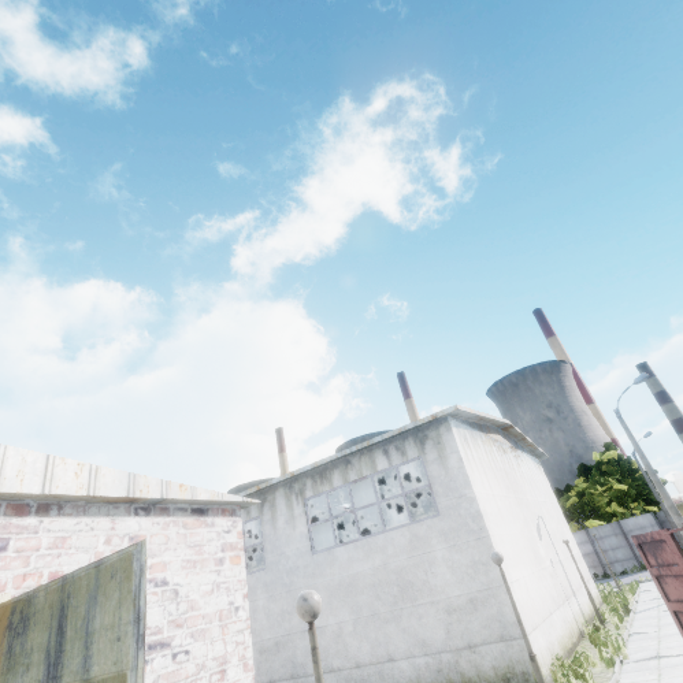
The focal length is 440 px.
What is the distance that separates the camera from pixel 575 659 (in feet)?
44.2

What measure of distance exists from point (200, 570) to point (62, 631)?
327 cm

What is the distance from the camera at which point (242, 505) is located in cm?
791

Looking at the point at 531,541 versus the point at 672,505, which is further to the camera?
the point at 672,505

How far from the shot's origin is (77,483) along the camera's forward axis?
5.48 m

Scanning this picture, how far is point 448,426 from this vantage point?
16241 millimetres

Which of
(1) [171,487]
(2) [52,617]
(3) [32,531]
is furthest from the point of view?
(1) [171,487]

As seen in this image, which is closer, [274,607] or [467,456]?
[467,456]

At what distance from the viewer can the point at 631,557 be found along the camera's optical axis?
126 feet

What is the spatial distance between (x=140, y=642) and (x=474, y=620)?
1392cm

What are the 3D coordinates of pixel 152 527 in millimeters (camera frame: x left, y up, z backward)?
(2653, -2612, -6343)

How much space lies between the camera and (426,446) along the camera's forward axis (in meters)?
16.5

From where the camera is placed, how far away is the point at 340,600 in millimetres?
16578

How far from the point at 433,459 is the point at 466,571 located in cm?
355

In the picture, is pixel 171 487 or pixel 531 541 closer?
pixel 171 487

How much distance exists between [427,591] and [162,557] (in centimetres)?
1148

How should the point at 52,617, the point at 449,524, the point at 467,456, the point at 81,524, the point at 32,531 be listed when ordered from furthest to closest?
the point at 467,456
the point at 449,524
the point at 81,524
the point at 32,531
the point at 52,617

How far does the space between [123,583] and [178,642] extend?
3.53 meters

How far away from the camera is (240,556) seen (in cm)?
742

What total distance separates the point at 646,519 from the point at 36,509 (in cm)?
4639

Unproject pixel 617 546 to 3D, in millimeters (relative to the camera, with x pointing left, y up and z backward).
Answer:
(-23841, -17658, -39183)

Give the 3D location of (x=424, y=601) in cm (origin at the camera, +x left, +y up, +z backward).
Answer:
(-274, -849, -1497)

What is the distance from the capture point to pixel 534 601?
15.3 metres
